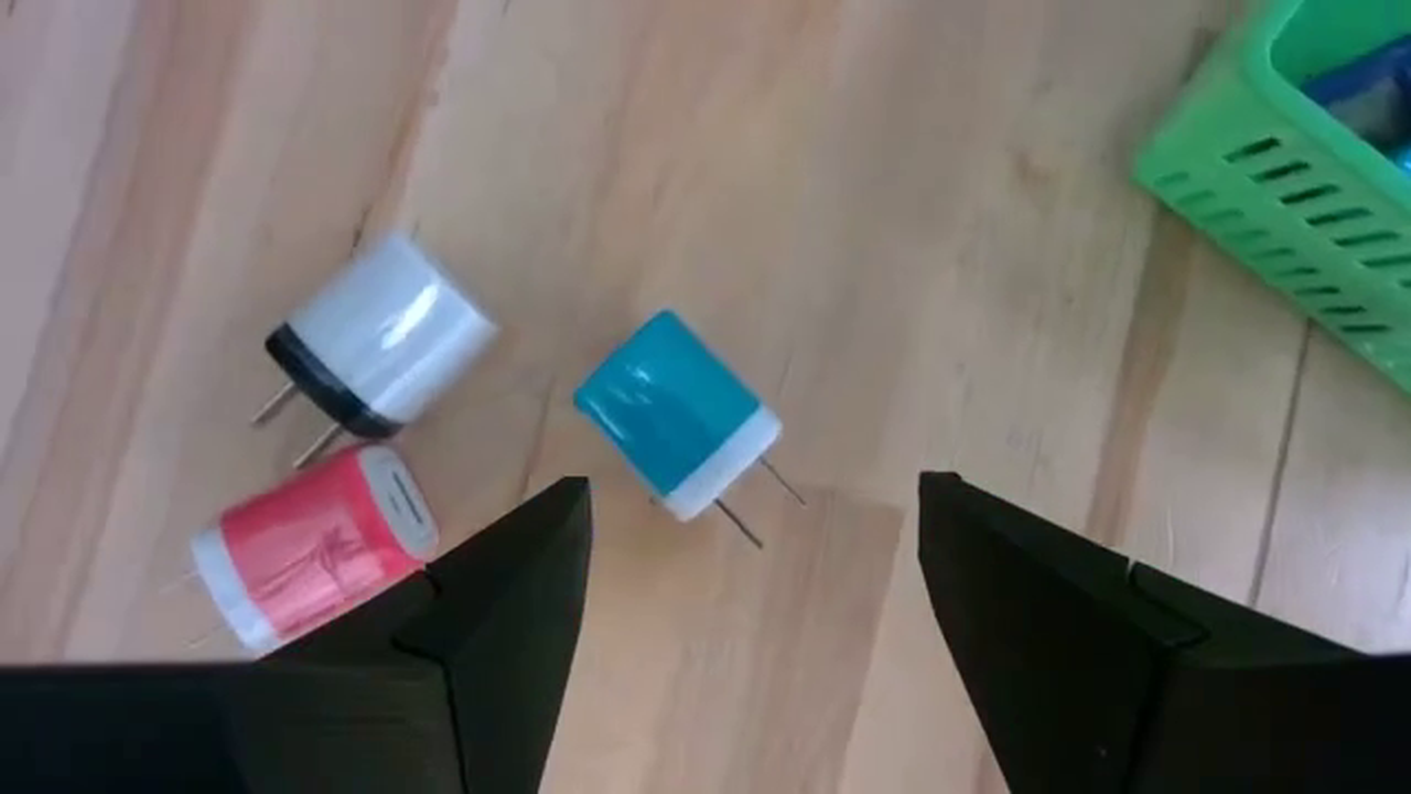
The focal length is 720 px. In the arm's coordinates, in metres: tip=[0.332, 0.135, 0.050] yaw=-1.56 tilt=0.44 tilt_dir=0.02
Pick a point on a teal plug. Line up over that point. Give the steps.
Teal plug: pixel (671, 420)
Where the gripper would land: (748, 488)
Offset right in the picture ≈ -0.017 m
Offset up in the picture ≈ 0.015 m
Picture right, in the arm's axes = (cos(yaw), sin(yaw)) = (cos(-1.56), sin(-1.56)) = (0.011, -1.000)
Picture up, in the arm's axes = (-sin(yaw), cos(yaw)) = (1.000, 0.011)
Move = offset right × picture right + offset up × picture up = -0.017 × (0.011, -1.000) + 0.015 × (1.000, 0.011) = (0.015, 0.017) m
New position = tip + move = (0.332, 0.135) + (0.015, 0.017) = (0.347, 0.152) m
Distance to move = √(0.015² + 0.017²) = 0.023 m
Lined up before the move (within 0.02 m)? 0.023 ≥ 0.02, so no
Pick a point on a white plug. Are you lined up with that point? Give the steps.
White plug: pixel (380, 331)
Where the gripper would land: (748, 488)
Offset right in the picture ≈ -0.076 m
Offset up in the picture ≈ 0.033 m
Picture right, in the arm's axes = (cos(yaw), sin(yaw)) = (cos(-1.56), sin(-1.56)) = (0.011, -1.000)
Picture up, in the arm's axes = (-sin(yaw), cos(yaw)) = (1.000, 0.011)
Move = offset right × picture right + offset up × picture up = -0.076 × (0.011, -1.000) + 0.033 × (1.000, 0.011) = (0.032, 0.076) m
New position = tip + move = (0.332, 0.135) + (0.032, 0.076) = (0.364, 0.211) m
Distance to move = √(0.032² + 0.076²) = 0.082 m
Lined up (within 0.02 m)? 0.082 ≥ 0.02, so no
